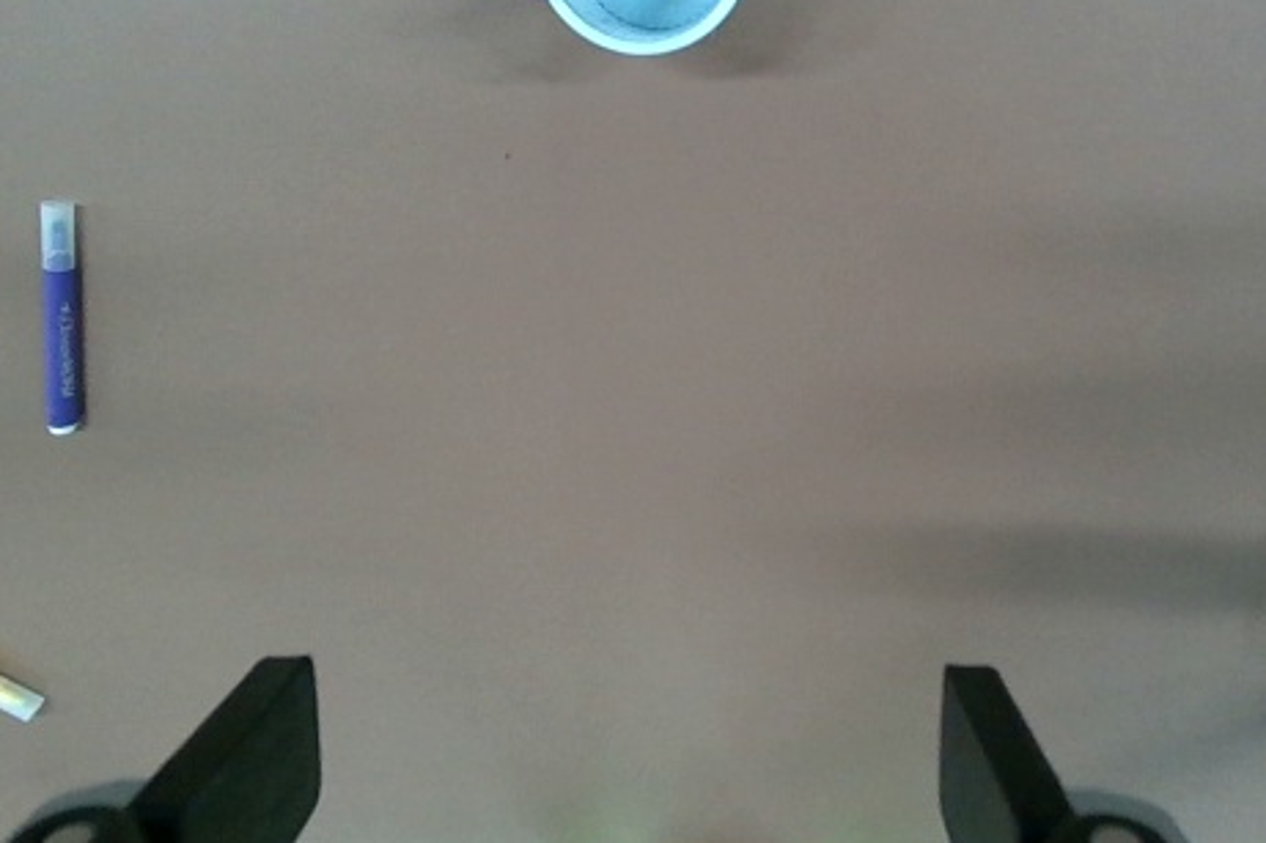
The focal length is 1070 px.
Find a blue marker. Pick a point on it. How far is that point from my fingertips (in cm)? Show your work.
Where the fingertips would meet: at (639, 690), depth ≈ 16.4 cm
Blue marker: at (64, 369), depth ≈ 57.9 cm
Forward = object depth - fingertip depth = 57.9 - 16.4 = 41.5 cm
Right of the fingertips ≈ -34.3 cm
Down from the fingertips ≈ -2.4 cm
Straight-line distance = √(forward² + right² + down²) = √(41.5² + (-34.3)² + (-2.4)²) = 53.9 cm
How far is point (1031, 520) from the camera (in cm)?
60.6
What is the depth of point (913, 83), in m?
0.54
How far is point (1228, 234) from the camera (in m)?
0.56
